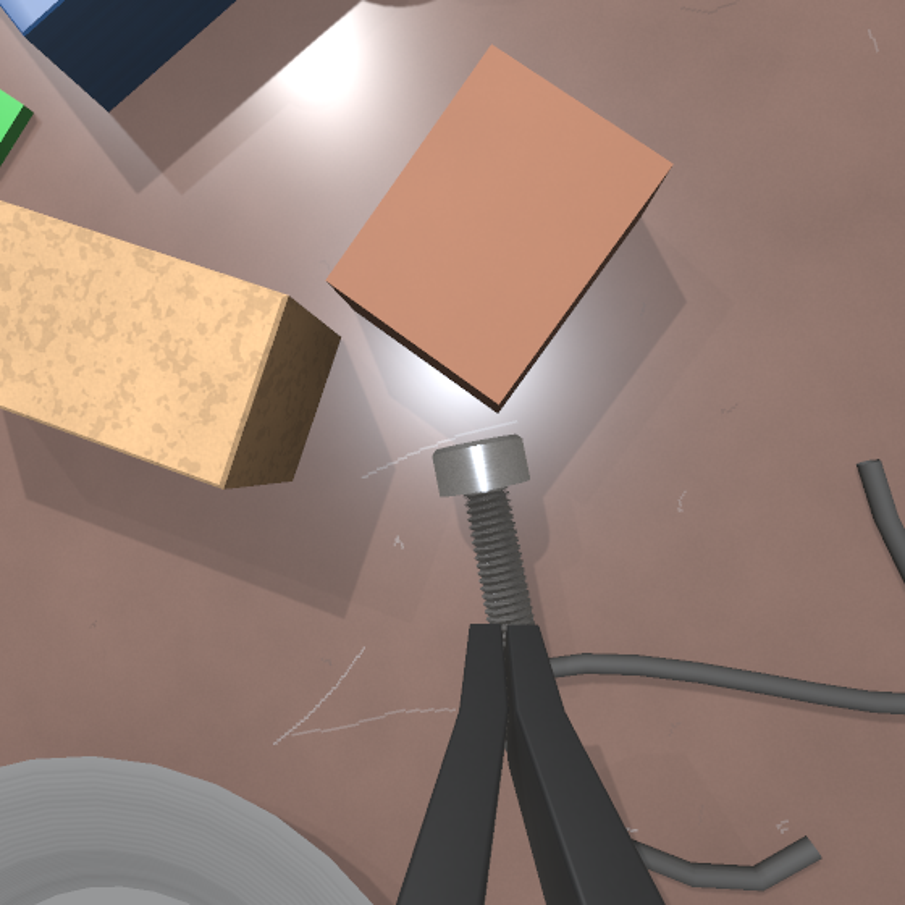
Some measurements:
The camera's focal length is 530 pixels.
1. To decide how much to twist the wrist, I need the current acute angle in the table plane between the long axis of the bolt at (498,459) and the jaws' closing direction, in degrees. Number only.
78
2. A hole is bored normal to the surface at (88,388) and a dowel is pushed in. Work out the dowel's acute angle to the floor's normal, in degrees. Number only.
0
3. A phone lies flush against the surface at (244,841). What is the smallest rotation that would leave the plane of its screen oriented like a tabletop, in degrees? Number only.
11
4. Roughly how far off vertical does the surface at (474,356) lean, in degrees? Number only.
90
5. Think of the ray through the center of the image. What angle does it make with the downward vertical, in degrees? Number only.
5
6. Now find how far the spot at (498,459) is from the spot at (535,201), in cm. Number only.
6
